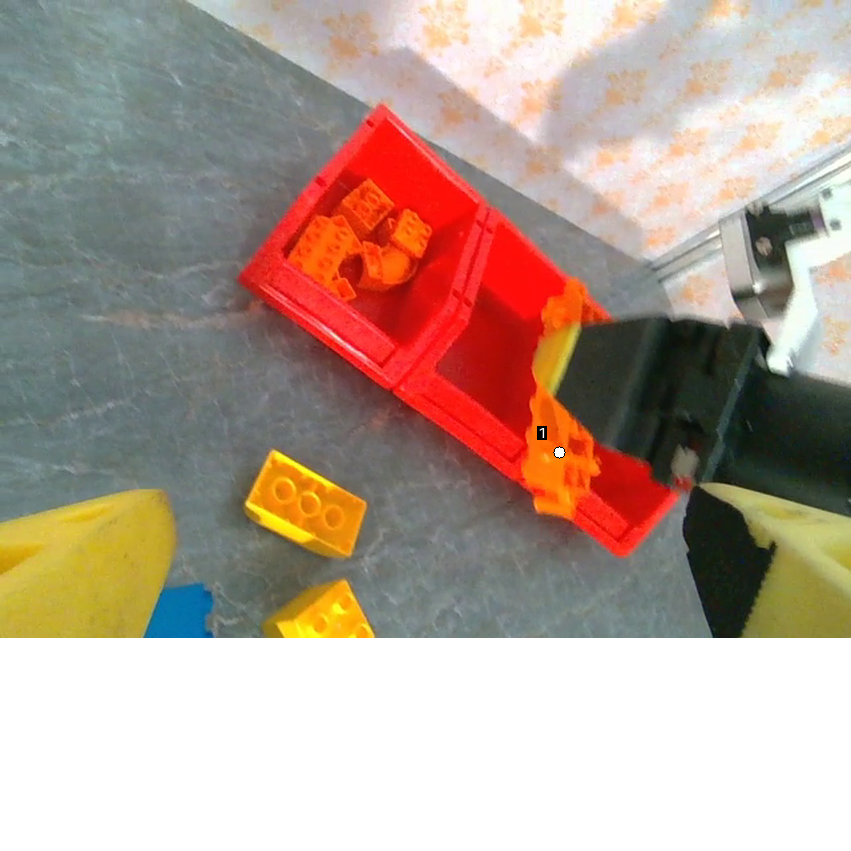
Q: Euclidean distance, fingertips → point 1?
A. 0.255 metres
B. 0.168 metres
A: B.
